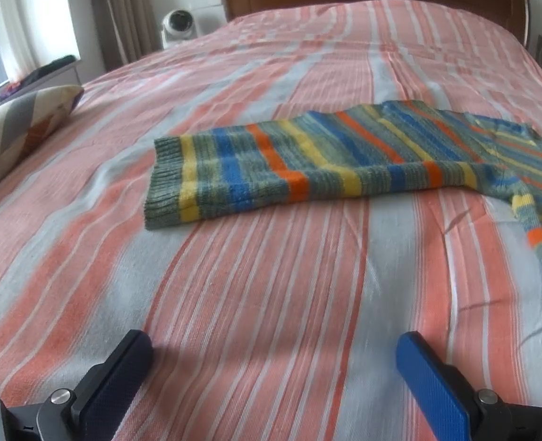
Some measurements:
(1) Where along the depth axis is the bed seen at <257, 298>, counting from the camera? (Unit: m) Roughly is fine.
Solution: 0.11 m
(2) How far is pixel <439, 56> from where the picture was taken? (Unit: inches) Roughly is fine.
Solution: 23 in
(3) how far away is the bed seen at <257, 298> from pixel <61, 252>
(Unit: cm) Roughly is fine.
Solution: 12 cm
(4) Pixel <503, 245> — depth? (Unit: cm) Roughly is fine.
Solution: 12 cm
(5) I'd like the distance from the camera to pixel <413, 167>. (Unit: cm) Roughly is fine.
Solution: 15 cm
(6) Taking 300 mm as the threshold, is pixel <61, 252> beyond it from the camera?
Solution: Nope
